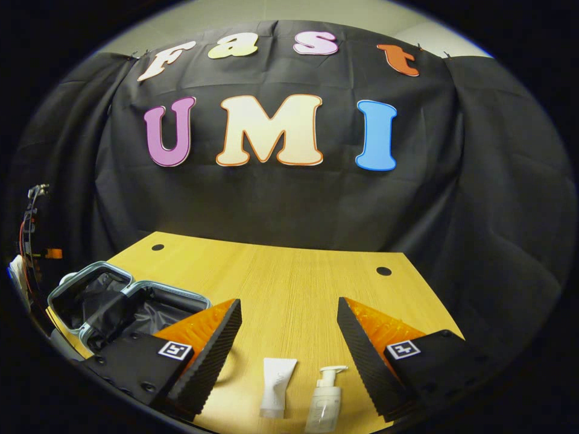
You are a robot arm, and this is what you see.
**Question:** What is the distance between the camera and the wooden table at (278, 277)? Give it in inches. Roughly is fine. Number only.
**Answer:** 21

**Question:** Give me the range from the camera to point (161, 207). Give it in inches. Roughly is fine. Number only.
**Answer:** 27

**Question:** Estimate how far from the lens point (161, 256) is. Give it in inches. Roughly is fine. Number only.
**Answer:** 23

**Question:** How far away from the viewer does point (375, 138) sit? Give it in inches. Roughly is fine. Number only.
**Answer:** 23

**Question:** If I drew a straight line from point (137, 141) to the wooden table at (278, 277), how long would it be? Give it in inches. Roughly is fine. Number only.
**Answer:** 34

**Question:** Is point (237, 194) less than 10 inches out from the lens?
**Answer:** no

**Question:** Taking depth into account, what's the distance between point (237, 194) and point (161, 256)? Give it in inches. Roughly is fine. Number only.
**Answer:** 15

